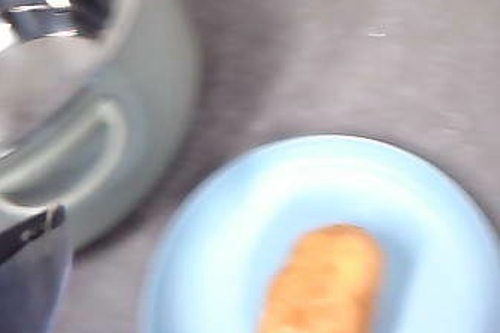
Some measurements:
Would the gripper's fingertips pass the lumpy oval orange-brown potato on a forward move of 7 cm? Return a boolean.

false

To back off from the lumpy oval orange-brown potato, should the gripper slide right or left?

left

